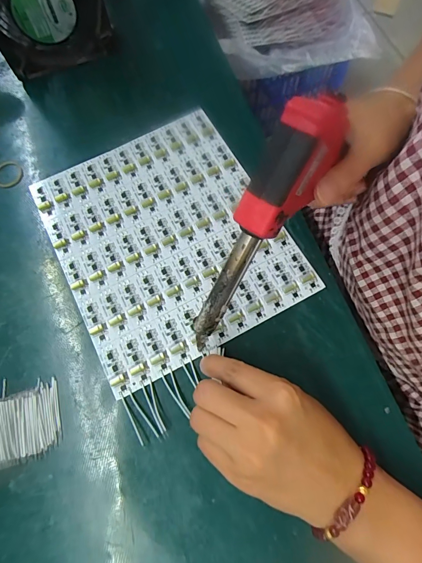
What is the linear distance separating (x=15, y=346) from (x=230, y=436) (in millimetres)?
200

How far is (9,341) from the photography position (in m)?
0.295

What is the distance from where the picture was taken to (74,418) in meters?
0.273

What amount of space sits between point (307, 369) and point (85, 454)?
0.609ft

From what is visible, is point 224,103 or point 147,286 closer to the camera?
point 147,286

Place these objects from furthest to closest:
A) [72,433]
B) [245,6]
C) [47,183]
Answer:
[245,6] > [47,183] > [72,433]

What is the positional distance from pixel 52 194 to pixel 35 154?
5.8 cm

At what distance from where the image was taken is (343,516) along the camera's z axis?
0.200m

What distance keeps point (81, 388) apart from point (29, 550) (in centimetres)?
11.2

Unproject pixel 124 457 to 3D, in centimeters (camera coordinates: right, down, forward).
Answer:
(-6.6, 13.4, 26.2)

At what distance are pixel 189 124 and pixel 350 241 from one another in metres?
0.207

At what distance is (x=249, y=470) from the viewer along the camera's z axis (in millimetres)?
203

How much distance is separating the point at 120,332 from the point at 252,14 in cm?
84.7

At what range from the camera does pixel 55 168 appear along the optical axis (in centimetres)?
35.5

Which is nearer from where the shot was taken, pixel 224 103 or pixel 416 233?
pixel 416 233

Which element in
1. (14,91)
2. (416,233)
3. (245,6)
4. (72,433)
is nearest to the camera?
(416,233)

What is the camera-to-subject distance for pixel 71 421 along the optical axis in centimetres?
27.2

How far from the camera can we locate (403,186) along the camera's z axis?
0.229 metres

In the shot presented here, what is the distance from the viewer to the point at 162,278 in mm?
310

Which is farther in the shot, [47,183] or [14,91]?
[14,91]

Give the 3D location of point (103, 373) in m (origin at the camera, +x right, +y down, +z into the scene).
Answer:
(-0.088, 0.076, 0.283)

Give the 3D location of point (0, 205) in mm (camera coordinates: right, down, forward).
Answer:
(-210, -76, 343)

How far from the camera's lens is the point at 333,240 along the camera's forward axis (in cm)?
39.9
